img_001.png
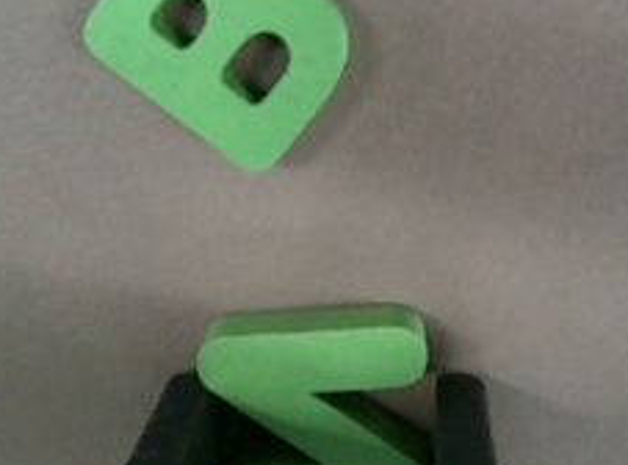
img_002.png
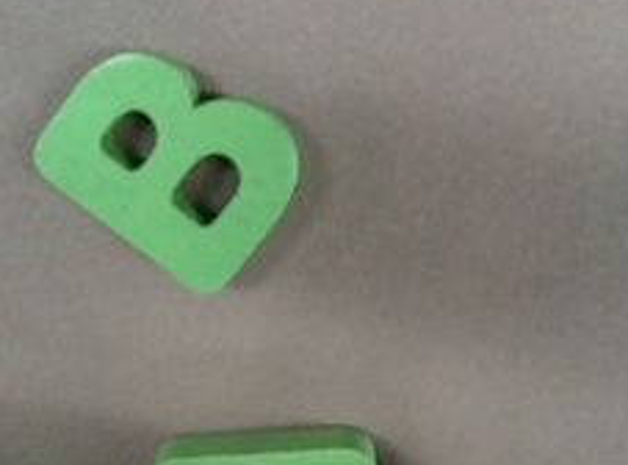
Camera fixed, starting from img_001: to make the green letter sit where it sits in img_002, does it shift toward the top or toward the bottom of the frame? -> toward the bottom
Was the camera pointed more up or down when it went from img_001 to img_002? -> up
